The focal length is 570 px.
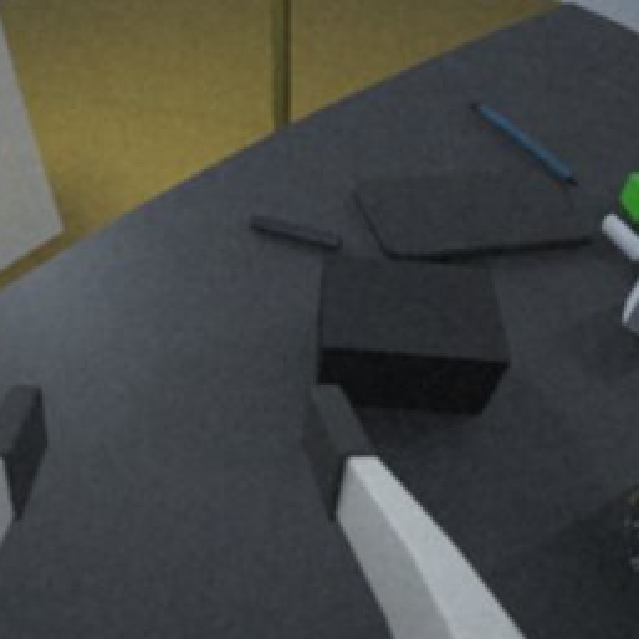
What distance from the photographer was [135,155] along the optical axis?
6.190 feet

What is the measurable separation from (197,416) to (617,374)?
0.222 meters

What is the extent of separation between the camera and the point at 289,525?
0.214m

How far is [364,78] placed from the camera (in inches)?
94.51

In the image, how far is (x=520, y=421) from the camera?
0.258 metres

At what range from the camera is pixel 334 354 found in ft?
0.743

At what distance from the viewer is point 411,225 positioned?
12.98 inches

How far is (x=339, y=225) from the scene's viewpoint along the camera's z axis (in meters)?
0.337

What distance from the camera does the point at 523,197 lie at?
362 mm

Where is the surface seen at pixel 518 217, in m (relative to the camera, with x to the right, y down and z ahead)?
(0.128, -0.065, 0.347)

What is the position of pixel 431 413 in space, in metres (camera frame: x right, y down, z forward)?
(0.052, 0.042, 0.256)

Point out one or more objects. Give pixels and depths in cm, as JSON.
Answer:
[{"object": "pen", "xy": [523, 142], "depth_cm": 41.8}, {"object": "block", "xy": [409, 334], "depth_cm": 23.1}, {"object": "battery", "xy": [632, 244], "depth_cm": 33.9}]

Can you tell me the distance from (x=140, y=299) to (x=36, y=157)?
53.19 inches

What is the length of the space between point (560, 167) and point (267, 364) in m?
0.280
